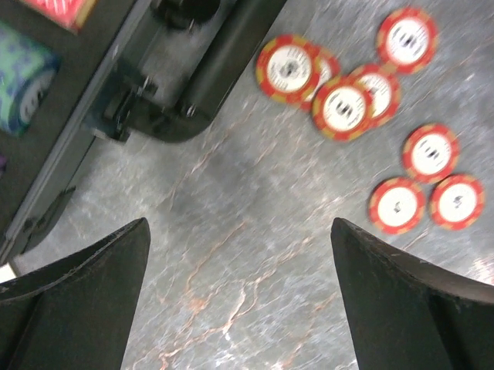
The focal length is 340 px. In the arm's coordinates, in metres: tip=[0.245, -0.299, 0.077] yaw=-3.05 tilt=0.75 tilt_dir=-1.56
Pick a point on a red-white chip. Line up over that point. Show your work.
Red-white chip: at (458, 196)
Spot straight below the gripper: (232, 200)
Error right in the image ≈ 0.158 m
Error up in the image ≈ 0.000 m
Image right, in the arm's axes = (cos(yaw), sin(yaw)) = (cos(-3.05), sin(-3.05)) = (-0.996, -0.091)
Image up, in the arm's axes = (-sin(yaw), cos(yaw)) = (0.091, -0.996)
Move = error right × image right + error up × image up = 0.158 × (-0.996, -0.091) + 0.000 × (0.091, -0.996) = (-0.157, -0.014) m
New position = tip + move = (0.245, -0.299) + (-0.157, -0.014) = (0.088, -0.313) m
Length of the move = √((-0.157)² + (-0.014)²) = 0.158 m
Lined up already (within 0.02 m)? 0.158 ≥ 0.02, so no
